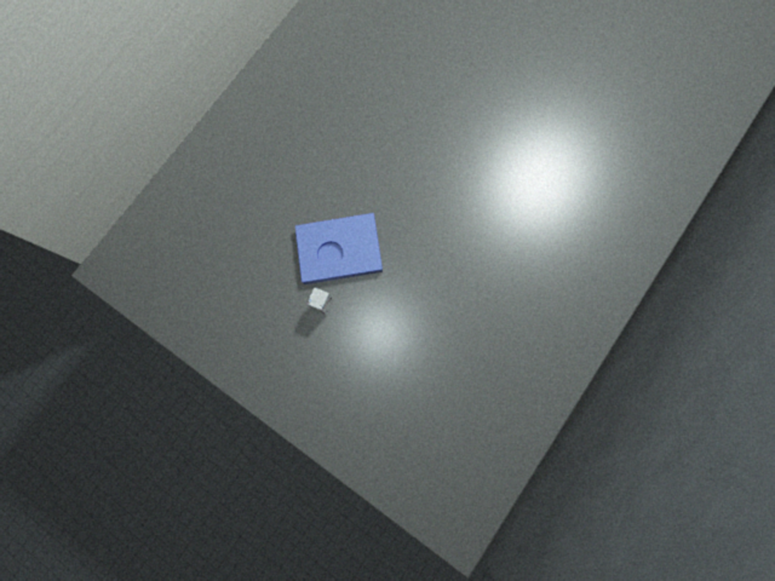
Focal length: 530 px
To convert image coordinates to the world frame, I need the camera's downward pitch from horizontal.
77 degrees.
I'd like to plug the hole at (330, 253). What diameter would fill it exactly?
0.042 metres.
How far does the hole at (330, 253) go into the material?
0.009 metres.
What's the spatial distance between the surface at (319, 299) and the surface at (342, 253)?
0.097 metres.
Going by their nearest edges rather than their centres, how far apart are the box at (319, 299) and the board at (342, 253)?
0.021 metres.
